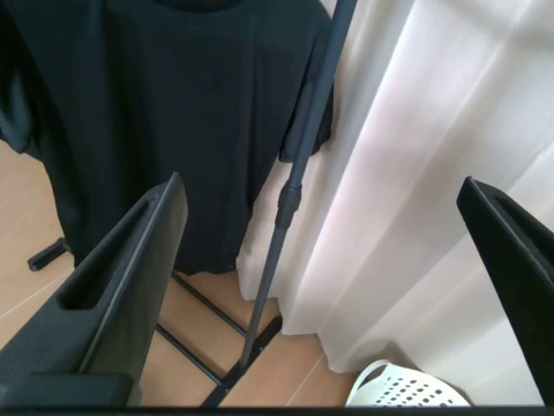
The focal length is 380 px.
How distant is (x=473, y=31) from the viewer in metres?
0.48

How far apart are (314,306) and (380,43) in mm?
743

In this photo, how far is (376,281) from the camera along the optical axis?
85.3 centimetres

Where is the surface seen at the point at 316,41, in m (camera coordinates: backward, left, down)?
(-0.521, -0.057, -0.234)

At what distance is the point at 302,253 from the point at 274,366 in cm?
42.9

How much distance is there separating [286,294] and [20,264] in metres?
0.84

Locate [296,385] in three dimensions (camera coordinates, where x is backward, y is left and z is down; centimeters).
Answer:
(-111.4, -5.9, 53.3)

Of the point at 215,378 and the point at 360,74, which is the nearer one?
the point at 360,74

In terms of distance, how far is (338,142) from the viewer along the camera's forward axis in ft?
2.27

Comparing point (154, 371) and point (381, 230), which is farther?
point (154, 371)

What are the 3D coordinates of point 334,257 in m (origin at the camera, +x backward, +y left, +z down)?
(-0.885, -0.138, 0.117)

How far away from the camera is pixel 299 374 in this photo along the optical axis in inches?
44.70

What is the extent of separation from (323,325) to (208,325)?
1.194ft

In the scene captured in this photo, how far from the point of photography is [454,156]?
591mm

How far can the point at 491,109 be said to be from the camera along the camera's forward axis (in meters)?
0.52

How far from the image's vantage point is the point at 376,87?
55.3 cm

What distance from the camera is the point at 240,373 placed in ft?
3.63

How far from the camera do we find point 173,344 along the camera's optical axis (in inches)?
44.56

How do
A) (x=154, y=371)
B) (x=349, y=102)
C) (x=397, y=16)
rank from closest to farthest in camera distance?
(x=397, y=16) < (x=349, y=102) < (x=154, y=371)

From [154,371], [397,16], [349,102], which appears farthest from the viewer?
[154,371]

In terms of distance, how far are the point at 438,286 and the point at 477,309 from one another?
0.08m

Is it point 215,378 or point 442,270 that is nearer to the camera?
point 442,270

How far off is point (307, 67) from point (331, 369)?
36.41 inches
